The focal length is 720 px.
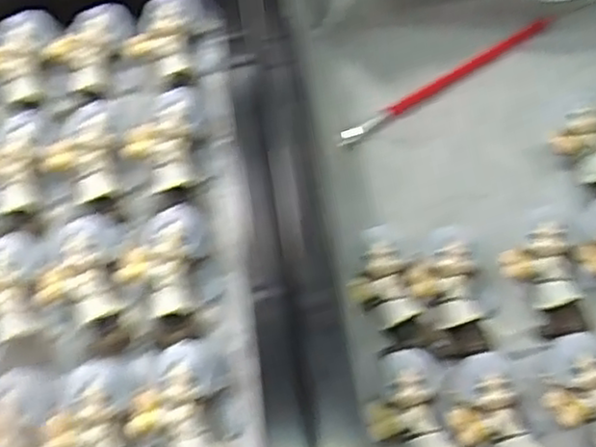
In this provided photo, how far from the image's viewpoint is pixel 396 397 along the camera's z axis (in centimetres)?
32.1

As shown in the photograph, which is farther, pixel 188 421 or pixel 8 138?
pixel 8 138

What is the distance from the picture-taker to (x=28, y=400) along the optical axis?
0.306 metres

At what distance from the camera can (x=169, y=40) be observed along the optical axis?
38.8 cm

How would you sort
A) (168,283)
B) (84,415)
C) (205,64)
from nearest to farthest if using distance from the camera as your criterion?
1. (84,415)
2. (168,283)
3. (205,64)

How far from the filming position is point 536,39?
41.9cm

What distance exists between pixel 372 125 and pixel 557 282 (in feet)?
0.434

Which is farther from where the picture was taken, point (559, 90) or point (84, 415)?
point (559, 90)

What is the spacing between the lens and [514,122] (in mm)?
402

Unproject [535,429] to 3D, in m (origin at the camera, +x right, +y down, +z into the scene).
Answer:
(0.108, 0.093, 0.321)

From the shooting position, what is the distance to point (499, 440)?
31.4 centimetres

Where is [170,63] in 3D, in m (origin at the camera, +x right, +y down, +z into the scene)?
(-0.067, -0.085, 0.386)

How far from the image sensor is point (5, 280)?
33.7 cm

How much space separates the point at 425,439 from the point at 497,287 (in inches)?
3.38

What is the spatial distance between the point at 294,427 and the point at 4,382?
0.123 meters

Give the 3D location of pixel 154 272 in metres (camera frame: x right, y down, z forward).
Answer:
(-0.067, 0.023, 0.341)

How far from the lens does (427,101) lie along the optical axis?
0.413 metres

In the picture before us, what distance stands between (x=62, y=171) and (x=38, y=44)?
79 millimetres

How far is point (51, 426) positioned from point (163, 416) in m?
0.045

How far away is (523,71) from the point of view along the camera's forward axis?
0.415 meters

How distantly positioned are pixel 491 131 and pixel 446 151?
3.0cm

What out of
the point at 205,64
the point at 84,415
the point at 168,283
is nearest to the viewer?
the point at 84,415
